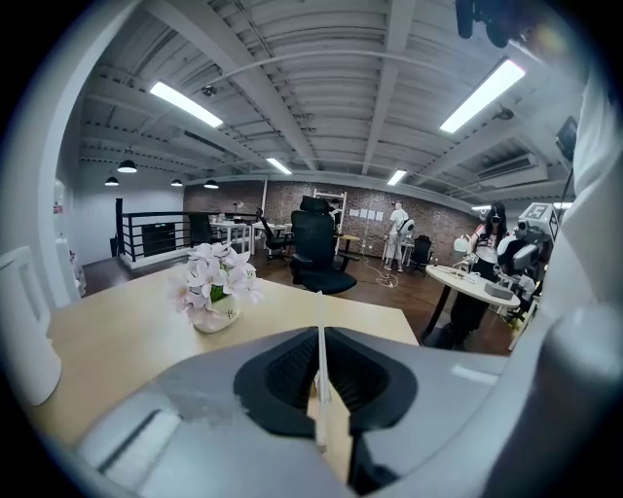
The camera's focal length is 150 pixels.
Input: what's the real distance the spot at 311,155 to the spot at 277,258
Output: Estimated: 2.79 m.
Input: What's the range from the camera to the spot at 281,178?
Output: The spot at 281,178 sits about 4.43 m away.
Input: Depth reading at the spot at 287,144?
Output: Estimated at 3.06 m.
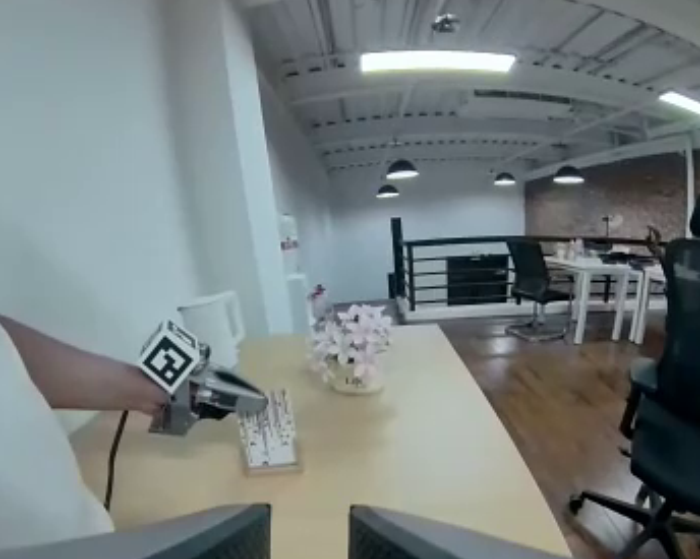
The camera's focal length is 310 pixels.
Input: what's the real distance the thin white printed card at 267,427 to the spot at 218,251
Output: Estimated: 1.18 m.
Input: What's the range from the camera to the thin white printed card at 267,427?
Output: The thin white printed card at 267,427 sits about 0.43 m away.
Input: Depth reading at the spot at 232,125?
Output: Estimated at 1.37 m.
